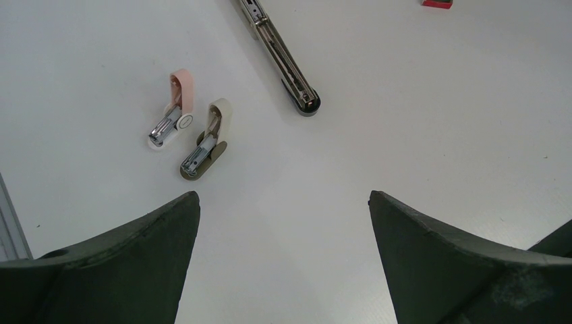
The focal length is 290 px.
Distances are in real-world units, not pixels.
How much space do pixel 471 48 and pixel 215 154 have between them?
1.181 ft

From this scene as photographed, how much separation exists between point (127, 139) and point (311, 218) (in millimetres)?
256

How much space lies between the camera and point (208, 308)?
326 mm

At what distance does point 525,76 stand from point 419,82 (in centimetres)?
13.4

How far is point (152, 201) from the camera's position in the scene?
355mm

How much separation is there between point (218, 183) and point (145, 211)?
96mm

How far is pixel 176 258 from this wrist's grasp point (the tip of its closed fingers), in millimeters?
58

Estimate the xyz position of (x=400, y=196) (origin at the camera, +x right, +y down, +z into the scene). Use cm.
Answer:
(13.2, 3.7, 34.3)

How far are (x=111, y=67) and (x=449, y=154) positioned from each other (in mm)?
458

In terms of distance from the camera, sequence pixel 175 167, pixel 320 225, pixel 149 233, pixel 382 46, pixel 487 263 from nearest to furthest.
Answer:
1. pixel 487 263
2. pixel 149 233
3. pixel 320 225
4. pixel 175 167
5. pixel 382 46

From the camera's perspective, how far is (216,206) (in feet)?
1.149

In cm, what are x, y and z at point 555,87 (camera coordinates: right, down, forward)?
(33.6, -9.7, 36.3)

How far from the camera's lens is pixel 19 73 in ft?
1.320

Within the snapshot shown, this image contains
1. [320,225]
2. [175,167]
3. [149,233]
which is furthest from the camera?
[175,167]

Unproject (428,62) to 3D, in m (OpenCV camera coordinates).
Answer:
(0.183, -0.134, 0.378)

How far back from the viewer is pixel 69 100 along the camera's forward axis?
15.33 inches

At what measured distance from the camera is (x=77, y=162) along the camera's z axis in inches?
14.58

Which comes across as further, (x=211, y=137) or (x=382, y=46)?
(x=382, y=46)

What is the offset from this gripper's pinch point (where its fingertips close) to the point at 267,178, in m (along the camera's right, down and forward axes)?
(-0.023, 0.000, 0.205)

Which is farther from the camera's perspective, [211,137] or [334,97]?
[334,97]

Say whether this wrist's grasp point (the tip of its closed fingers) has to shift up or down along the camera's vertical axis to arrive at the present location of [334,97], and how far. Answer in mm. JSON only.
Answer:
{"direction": "up", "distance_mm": 103}

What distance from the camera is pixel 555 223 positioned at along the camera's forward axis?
0.328 metres

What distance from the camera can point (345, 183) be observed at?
34.9 centimetres

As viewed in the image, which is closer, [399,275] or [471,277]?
[471,277]

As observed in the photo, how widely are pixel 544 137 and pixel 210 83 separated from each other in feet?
1.384

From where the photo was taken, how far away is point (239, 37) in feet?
1.309

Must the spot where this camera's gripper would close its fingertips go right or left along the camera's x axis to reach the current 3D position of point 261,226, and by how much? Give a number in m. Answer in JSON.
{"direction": "left", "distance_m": 0.030}
